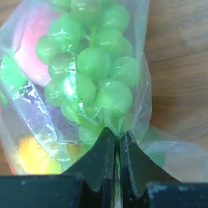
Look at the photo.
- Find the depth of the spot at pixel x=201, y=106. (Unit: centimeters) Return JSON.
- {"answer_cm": 26.6}
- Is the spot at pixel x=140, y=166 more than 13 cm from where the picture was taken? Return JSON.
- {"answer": false}
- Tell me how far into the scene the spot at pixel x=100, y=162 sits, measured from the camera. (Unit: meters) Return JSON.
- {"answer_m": 0.092}
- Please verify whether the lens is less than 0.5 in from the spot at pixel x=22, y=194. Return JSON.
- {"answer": false}
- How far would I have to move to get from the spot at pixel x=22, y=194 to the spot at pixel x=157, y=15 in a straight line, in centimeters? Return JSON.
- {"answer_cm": 25.3}
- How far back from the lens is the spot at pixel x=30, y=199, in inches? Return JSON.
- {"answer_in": 1.3}
